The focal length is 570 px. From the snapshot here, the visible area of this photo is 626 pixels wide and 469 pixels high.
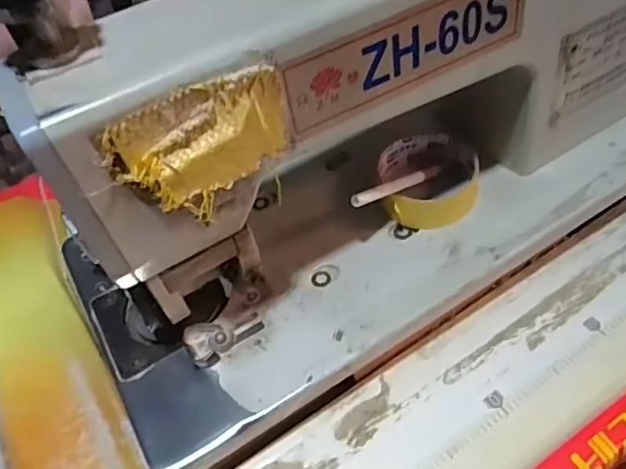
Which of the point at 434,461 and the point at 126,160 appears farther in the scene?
the point at 434,461

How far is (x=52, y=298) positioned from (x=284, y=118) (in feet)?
0.935

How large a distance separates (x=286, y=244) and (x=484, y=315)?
0.167m

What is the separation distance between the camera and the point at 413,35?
1.045 ft

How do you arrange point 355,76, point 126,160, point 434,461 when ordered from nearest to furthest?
point 126,160 → point 355,76 → point 434,461

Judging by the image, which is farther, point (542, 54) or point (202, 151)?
point (542, 54)

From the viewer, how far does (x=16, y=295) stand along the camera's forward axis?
1.612 ft

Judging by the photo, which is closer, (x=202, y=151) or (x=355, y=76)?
(x=202, y=151)

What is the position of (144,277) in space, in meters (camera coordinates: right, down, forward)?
(-0.097, 0.025, 0.338)

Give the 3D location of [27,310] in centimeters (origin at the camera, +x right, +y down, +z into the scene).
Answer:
(-22.7, 6.1, 47.3)

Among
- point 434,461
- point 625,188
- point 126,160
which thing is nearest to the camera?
point 126,160

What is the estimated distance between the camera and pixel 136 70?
272 mm

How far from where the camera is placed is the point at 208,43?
11.16 inches

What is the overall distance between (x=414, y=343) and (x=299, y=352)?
4.11 inches

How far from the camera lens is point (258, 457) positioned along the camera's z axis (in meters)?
0.398

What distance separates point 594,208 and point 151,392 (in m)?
0.355

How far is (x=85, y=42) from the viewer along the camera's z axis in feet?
0.931

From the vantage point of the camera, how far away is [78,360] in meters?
0.429

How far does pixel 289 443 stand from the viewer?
15.75 inches

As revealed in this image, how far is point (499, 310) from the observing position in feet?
1.474

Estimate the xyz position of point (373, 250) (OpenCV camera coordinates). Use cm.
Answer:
(4.6, 1.2, 43.5)

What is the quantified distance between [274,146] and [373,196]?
0.111 m

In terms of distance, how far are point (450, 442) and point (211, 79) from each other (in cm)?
28.0
